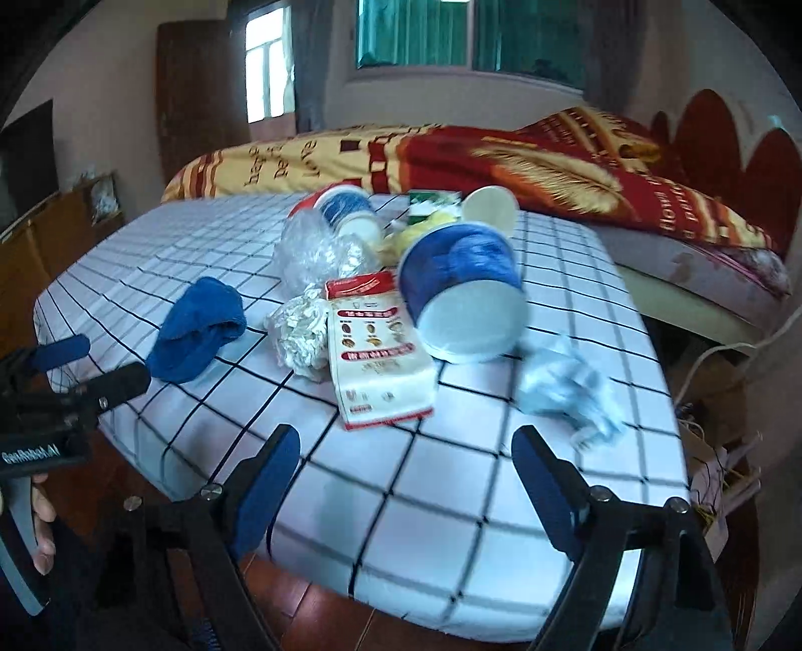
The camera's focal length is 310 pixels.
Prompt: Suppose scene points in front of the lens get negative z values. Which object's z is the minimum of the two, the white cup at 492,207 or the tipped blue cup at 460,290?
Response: the white cup

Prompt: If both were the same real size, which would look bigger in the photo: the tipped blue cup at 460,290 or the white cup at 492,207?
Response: the tipped blue cup

